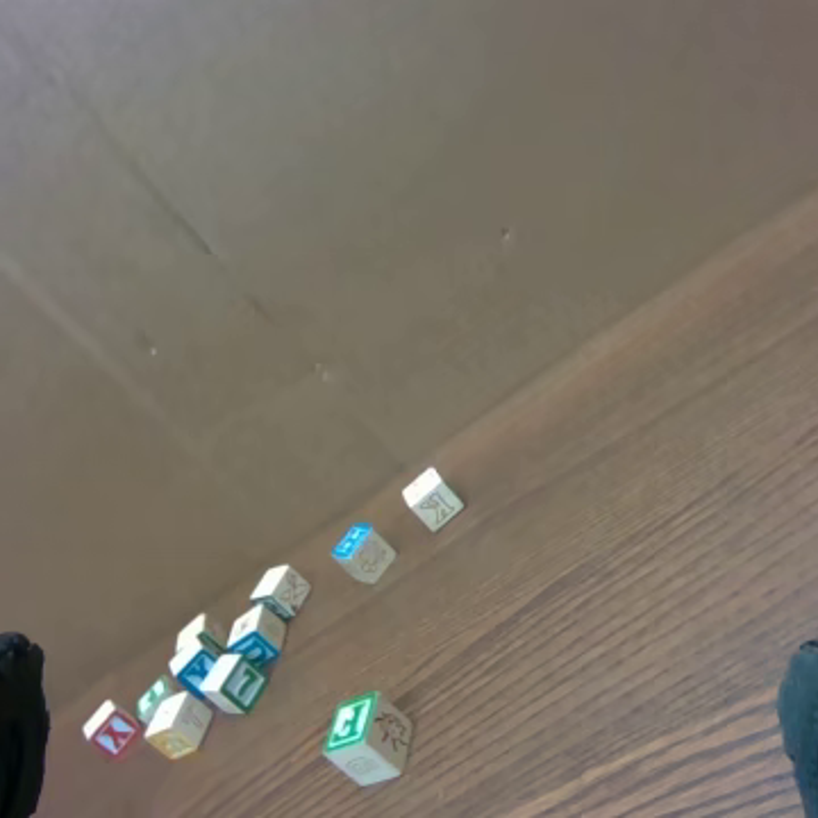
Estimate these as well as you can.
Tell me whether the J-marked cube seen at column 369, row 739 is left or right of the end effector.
left
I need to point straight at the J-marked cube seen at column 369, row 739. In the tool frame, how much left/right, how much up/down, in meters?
left by 0.031; down by 0.229
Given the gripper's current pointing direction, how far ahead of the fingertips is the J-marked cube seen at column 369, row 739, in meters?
0.190
